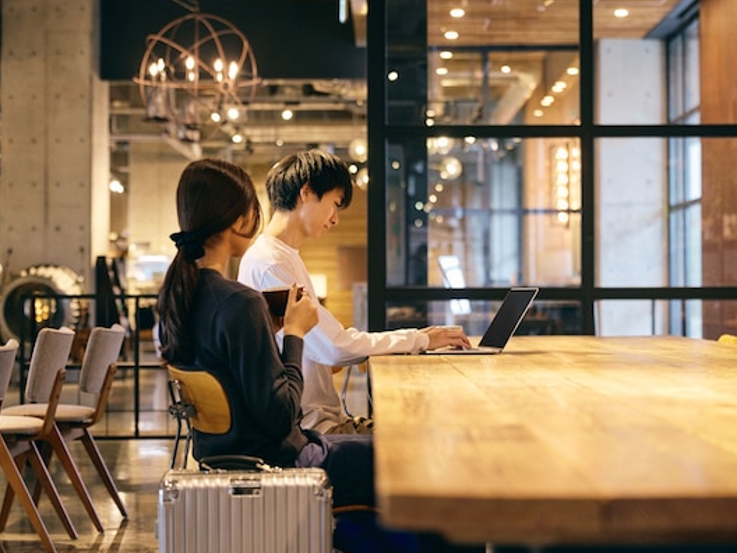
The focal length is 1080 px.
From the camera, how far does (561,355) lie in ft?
10.5

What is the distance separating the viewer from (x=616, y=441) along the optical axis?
4.45ft

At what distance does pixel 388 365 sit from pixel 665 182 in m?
3.57

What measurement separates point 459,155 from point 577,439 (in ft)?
15.2

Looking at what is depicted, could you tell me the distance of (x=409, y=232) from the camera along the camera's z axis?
19.4 ft

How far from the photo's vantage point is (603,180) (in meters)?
5.94

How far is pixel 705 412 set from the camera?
1672mm

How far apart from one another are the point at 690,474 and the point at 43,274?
1147cm

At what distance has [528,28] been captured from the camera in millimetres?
5951

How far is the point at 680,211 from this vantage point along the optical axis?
5.93 meters

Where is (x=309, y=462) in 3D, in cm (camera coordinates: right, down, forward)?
(-14, 43, 247)

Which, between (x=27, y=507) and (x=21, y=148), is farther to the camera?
(x=21, y=148)

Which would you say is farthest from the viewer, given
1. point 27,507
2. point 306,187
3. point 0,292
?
point 0,292

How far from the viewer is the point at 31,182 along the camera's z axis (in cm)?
1243

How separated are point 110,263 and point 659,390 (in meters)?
12.9

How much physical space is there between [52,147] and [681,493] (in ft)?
39.9

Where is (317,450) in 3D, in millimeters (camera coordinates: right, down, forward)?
(-118, 402, 2503)

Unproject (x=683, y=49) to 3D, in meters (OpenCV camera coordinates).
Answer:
(1.72, -1.24, 5.89)

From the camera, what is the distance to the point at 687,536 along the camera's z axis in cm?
102

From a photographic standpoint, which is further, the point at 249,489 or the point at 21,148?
the point at 21,148

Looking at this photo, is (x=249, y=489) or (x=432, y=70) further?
(x=432, y=70)

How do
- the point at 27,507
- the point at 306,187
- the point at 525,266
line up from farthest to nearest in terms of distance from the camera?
the point at 525,266
the point at 27,507
the point at 306,187

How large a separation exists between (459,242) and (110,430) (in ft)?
11.3
